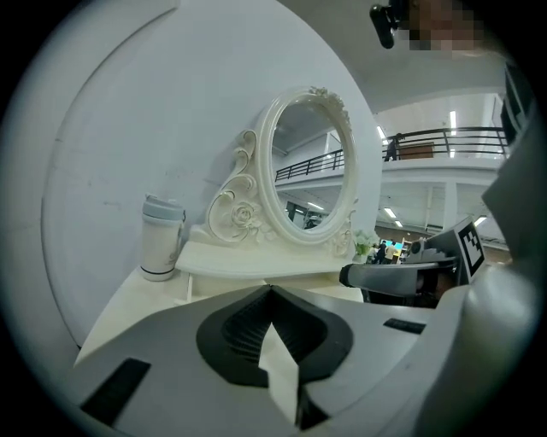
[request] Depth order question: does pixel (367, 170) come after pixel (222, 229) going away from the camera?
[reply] Yes
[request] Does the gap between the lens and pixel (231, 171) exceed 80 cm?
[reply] No
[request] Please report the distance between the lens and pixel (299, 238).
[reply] 44.1 cm
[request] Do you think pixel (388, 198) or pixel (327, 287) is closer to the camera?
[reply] Pixel (327, 287)
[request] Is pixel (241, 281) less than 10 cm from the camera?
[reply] No
